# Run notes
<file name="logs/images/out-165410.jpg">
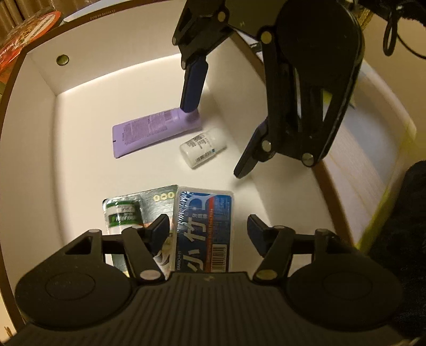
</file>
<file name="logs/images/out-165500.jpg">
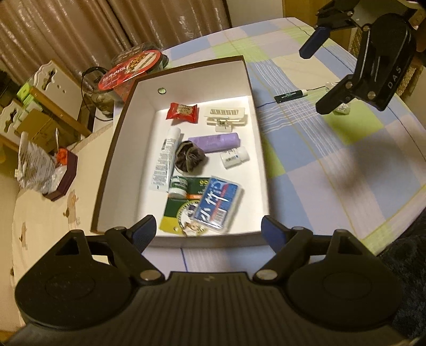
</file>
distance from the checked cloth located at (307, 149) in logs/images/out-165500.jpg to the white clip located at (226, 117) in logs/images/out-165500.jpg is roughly 17 cm
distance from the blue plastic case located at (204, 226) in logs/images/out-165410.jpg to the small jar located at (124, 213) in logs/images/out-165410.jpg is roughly 8 cm
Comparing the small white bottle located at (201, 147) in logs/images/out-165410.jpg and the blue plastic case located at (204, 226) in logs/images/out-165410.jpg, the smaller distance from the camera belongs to the blue plastic case.
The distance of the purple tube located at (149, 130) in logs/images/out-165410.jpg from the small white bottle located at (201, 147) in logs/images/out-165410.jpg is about 6 cm.
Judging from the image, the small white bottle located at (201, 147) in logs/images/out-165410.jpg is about 5 cm long.
